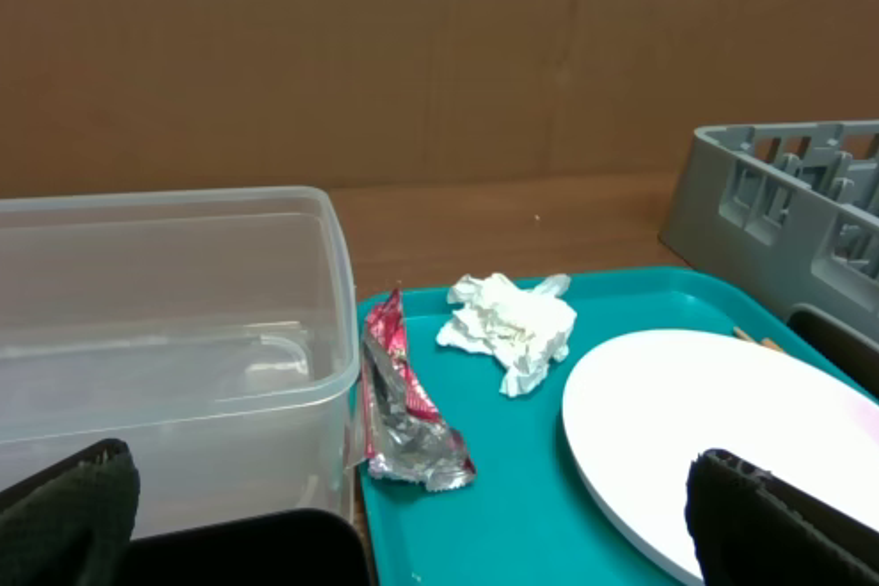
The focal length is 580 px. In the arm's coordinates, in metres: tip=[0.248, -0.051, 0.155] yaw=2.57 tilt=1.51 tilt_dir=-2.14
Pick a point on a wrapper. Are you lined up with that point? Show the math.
Wrapper: pixel (398, 412)
Where the gripper would land if lowered vertically: below the image
Gap right in the image ≈ -0.002 m
Gap up in the image ≈ 0.157 m
Image right, in the arm's axes = (cos(yaw), sin(yaw)) = (cos(2.57), sin(2.57)) = (-0.841, 0.541)
Image up, in the arm's axes = (-sin(yaw), cos(yaw)) = (-0.541, -0.841)
Move = gap right × image right + gap up × image up = -0.002 × (-0.841, 0.541) + 0.157 × (-0.541, -0.841) = (-0.083, -0.133) m
Target = tip + move = (0.248, -0.051) + (-0.083, -0.133) = (0.165, -0.184) m
Distance to move = √((-0.083)² + (-0.133)²) = 0.157 m
Lined up (within 0.02 m)? 0.157 ≥ 0.02, so no
